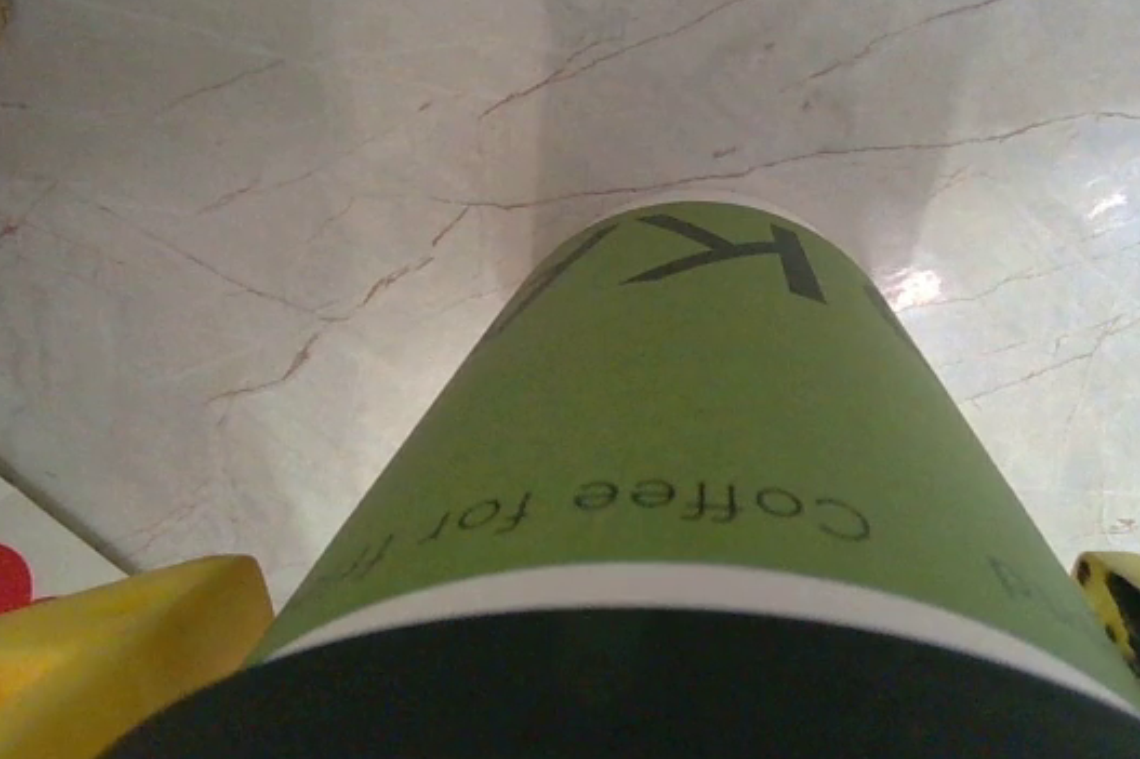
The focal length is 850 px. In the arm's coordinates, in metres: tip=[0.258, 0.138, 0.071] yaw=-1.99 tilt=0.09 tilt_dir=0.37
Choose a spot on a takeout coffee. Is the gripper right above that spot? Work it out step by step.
Takeout coffee: pixel (684, 470)
Spot straight below the gripper: (684, 343)
Offset right in the image ≈ 0.003 m
Offset up in the image ≈ 0.030 m, after correcting for the viewing angle (in raw pixels, the point is below the landing spot)
Image right, in the arm's axes = (cos(yaw), sin(yaw)) = (cos(-1.99), sin(-1.99)) = (-0.407, -0.913)
Image up, in the arm's axes = (-sin(yaw), cos(yaw)) = (0.913, -0.407)
Move = offset right · image right + offset up · image up = 0.003 · (-0.407, -0.913) + 0.030 · (0.913, -0.407) = (0.026, -0.015) m
New position = tip + move = (0.258, 0.138) + (0.026, -0.015) = (0.284, 0.123) m
Distance to move = √(0.026² + (-0.015)²) = 0.030 m
Lined up (within 0.02 m)? 0.030 ≥ 0.02, so no
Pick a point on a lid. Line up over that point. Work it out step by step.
Lid: pixel (619, 721)
Spot straight below the gripper: (684, 343)
Offset right in the image ≈ 0.000 m
Offset up in the image ≈ 0.031 m, after correcting for the viewing angle (in raw pixels, the point is below the landing spot)
Image right, in the arm's axes = (cos(yaw), sin(yaw)) = (cos(-1.99), sin(-1.99)) = (-0.407, -0.913)
Image up, in the arm's axes = (-sin(yaw), cos(yaw)) = (0.913, -0.407)
Move = offset right · image right + offset up · image up = 0.000 · (-0.407, -0.913) + 0.031 · (0.913, -0.407) = (0.028, -0.013) m
New position = tip + move = (0.258, 0.138) + (0.028, -0.013) = (0.286, 0.125) m
Distance to move = √(0.028² + (-0.013)²) = 0.031 m
Lined up before moving (within 0.02 m)? 0.031 ≥ 0.02, so no
